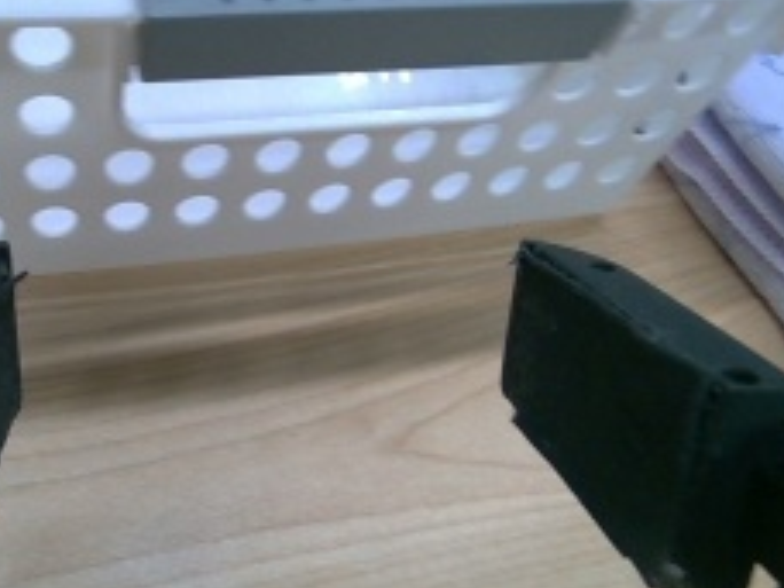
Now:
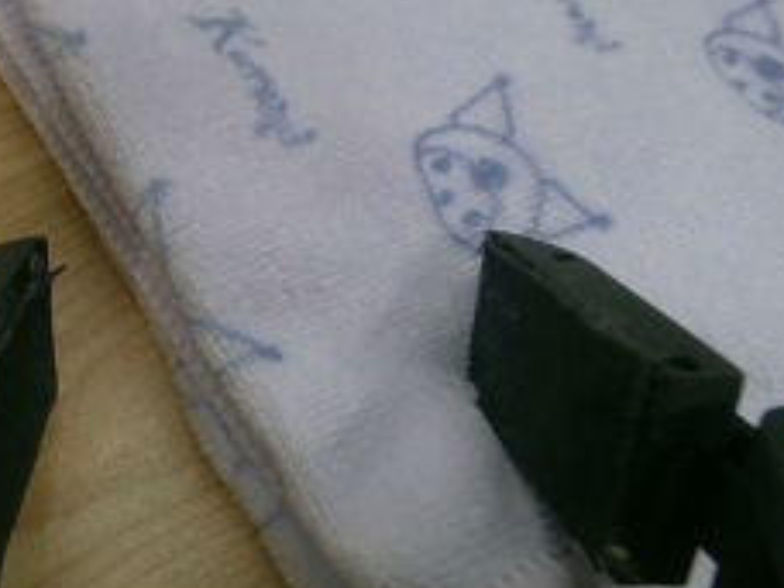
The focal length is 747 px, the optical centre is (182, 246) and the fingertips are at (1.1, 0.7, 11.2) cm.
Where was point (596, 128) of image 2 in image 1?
out of view
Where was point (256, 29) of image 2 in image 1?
out of view
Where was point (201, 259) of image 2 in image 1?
out of view
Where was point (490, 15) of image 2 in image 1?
out of view
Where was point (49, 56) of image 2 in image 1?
[744, 134]
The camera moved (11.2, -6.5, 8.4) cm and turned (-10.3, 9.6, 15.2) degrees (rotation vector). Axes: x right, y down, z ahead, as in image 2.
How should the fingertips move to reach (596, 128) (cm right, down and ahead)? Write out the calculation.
In image 1: out of view, so can't triangulate
Estimated depth ≈ 11.2 cm
Right of the camera = (x - centre x) · depth / focal length = (596 - 182) · 11.2 / 747 = 6.2 cm
Down from the camera = (y - centre y) · depth / focal length = (128 - 246) · 11.2 / 747 = -1.8 cm
From the fingertips = (right, down, depth) - fingertips = (6.2, -1.8, 11.2) - (1.1, 0.7, 11.2) = (5.1, -2.5, 0.0) cm
If I closed now, would that point be between the fingertips? no
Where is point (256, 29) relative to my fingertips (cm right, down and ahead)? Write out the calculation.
In image 1: out of view, so can't triangulate
Estimated depth ≈ 11.3 cm
Right of the camera = (x - centre x) · depth / focal length = (256 - 182) · 11.3 / 747 = 1.1 cm
Down from the camera = (y - centre y) · depth / focal length = (29 - 246) · 11.3 / 747 = -3.3 cm
From the fingertips = (right, down, depth) - fingertips = (1.1, -3.3, 11.3) - (1.1, 0.7, 11.2) = (0.0, -4.0, 0.1) cm
If I closed now, would that point be between the fingertips? no
